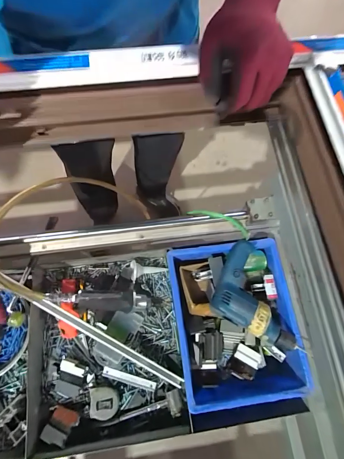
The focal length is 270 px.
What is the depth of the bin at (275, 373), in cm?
65.3
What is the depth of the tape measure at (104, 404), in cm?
61.9
